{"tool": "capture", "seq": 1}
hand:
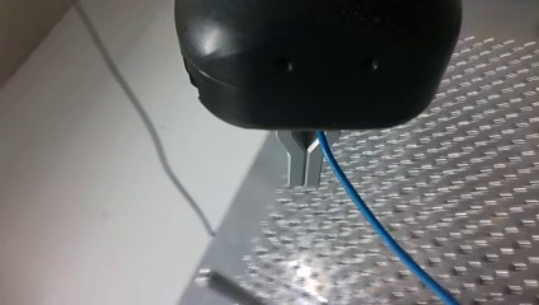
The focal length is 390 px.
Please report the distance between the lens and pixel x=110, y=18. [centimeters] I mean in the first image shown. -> 73.5cm
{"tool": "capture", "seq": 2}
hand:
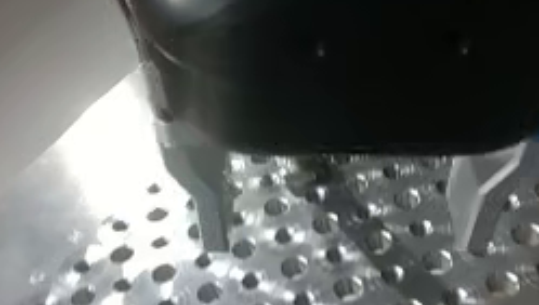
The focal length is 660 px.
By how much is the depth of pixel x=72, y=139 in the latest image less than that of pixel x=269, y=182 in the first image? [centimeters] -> 14.8cm
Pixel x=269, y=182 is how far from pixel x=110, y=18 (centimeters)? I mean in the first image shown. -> 52.3cm
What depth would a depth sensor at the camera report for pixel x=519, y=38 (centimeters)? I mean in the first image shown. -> 42.6cm
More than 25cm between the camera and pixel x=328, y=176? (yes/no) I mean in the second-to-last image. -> yes
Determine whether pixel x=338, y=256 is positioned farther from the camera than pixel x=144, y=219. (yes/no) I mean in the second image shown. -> no
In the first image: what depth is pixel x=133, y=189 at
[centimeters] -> 49.2cm
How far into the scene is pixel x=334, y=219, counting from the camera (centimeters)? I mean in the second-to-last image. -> 38.5cm
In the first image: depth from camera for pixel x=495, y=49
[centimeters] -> 42.8cm
